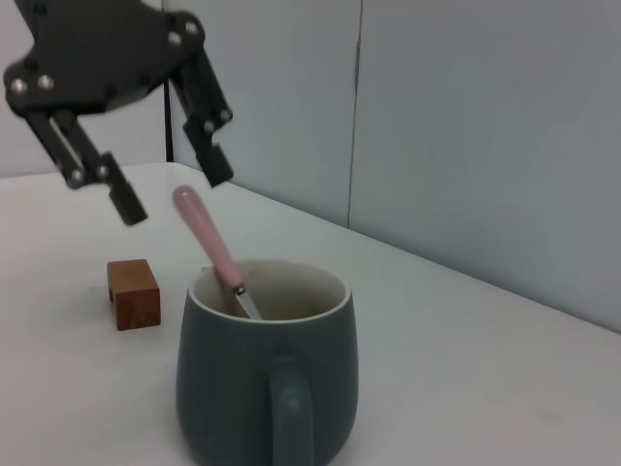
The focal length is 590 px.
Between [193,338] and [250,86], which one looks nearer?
[193,338]

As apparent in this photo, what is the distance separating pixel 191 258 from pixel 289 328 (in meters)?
0.32

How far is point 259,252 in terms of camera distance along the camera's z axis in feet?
1.89

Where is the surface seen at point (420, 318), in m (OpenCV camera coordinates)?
(0.081, 0.066, 0.458)

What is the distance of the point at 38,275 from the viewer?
1.628ft

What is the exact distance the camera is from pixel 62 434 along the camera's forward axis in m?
0.31

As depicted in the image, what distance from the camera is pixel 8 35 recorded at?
74.8 centimetres

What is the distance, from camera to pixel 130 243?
58.1cm

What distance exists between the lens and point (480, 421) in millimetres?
338

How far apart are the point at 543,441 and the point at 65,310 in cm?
33.6

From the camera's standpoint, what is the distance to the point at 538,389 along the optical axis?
14.68 inches

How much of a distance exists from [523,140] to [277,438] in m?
0.36

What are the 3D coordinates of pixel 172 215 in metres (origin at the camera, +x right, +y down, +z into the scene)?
(-0.167, -0.022, 0.679)

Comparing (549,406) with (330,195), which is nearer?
(549,406)

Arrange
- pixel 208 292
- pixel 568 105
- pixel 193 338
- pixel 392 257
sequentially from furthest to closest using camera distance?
pixel 392 257, pixel 568 105, pixel 208 292, pixel 193 338

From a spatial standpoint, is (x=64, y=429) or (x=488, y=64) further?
(x=488, y=64)

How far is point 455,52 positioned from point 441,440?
0.34 meters

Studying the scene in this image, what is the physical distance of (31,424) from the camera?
0.31 m

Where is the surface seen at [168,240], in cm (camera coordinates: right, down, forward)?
(-15.0, 0.6, 59.6)

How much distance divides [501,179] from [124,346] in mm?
334

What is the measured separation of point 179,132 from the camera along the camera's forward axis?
91.6 centimetres

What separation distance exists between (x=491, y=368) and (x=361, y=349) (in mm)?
87

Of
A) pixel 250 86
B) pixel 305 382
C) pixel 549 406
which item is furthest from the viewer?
pixel 250 86
